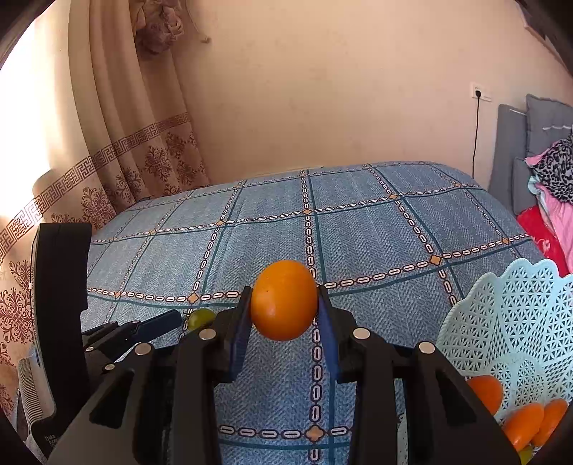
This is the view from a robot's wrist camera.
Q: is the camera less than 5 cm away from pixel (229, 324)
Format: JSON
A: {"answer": false}
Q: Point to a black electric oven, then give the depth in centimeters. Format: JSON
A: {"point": null, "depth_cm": null}
